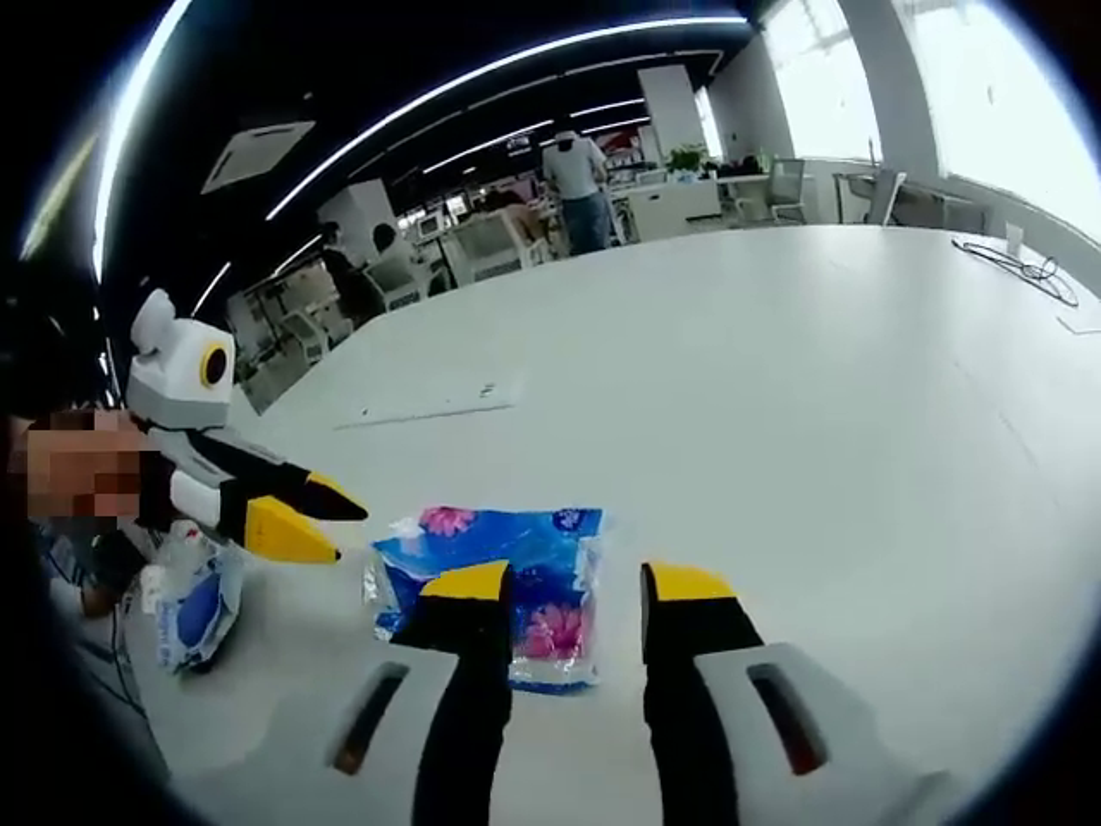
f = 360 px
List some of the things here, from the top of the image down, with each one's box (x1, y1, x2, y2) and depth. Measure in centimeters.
- green potted plant: [666, 145, 707, 181], 270.1 cm
- office chair: [735, 158, 805, 224], 206.7 cm
- white desk: [611, 174, 817, 243], 255.9 cm
- office chair: [452, 210, 550, 286], 238.1 cm
- office chair: [366, 256, 427, 311], 264.7 cm
- office chair: [280, 310, 329, 367], 266.5 cm
- blue floral tissue pack: [365, 508, 604, 693], 15.5 cm

